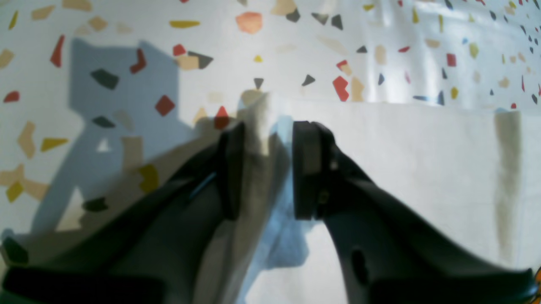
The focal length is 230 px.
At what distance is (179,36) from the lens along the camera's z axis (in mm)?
113

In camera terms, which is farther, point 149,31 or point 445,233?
point 445,233

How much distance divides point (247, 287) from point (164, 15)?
13.9 centimetres

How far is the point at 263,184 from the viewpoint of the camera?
11.0 centimetres

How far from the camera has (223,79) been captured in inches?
4.66

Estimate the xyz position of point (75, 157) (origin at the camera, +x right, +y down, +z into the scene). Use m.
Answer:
(-0.086, 0.001, 0.099)

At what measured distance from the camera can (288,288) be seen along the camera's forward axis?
123 millimetres

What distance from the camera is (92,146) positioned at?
0.331 feet

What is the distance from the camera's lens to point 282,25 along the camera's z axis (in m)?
0.129

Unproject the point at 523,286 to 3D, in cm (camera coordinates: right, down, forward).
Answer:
(4.4, 2.3, 3.9)

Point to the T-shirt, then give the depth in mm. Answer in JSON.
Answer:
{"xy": [422, 168], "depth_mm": 149}

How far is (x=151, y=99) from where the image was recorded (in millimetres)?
109

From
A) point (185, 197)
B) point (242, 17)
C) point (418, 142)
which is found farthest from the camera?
point (418, 142)

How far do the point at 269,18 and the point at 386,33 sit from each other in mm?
78

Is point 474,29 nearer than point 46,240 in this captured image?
No

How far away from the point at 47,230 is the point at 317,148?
0.117 meters

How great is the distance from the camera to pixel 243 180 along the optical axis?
11.1 cm

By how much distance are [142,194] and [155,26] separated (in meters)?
0.081
